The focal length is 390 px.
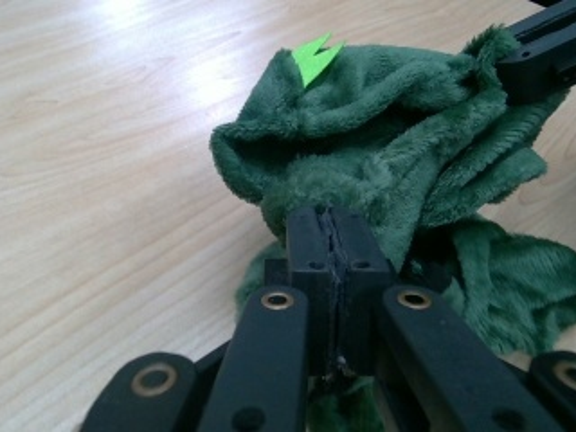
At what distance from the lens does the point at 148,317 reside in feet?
0.634

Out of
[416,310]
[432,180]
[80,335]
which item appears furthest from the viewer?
[80,335]

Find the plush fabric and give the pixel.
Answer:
(386,135)

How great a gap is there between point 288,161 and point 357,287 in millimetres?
76

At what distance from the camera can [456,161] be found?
0.528ft

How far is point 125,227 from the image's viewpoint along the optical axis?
0.733 feet

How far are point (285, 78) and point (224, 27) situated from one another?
25.1cm

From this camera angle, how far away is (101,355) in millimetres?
180

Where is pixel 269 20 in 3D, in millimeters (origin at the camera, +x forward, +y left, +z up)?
(376, 18, 189)

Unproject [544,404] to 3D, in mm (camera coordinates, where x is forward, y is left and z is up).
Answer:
(55, -36, -27)

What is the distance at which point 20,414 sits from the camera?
6.43 inches

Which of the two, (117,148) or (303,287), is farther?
(117,148)

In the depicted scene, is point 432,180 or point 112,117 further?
point 112,117

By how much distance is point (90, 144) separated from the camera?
10.25 inches

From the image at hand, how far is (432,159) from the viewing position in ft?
0.486

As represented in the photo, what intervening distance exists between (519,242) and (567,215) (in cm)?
8.8

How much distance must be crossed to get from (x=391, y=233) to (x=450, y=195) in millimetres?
49

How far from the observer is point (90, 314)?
19.2 centimetres
